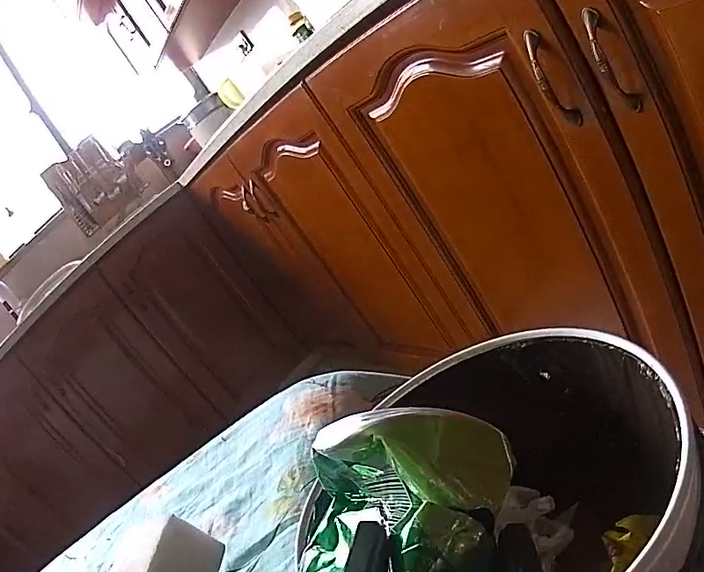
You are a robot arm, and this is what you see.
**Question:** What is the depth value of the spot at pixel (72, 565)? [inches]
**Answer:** Somewhere near 18.6in.

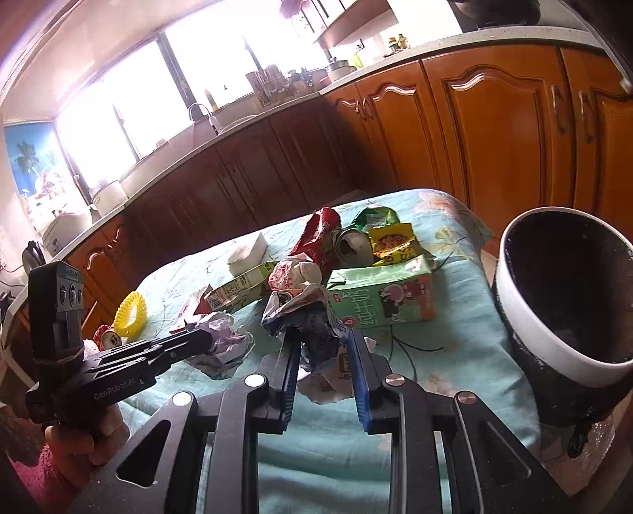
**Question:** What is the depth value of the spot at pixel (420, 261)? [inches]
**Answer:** Somewhere near 7.1in.

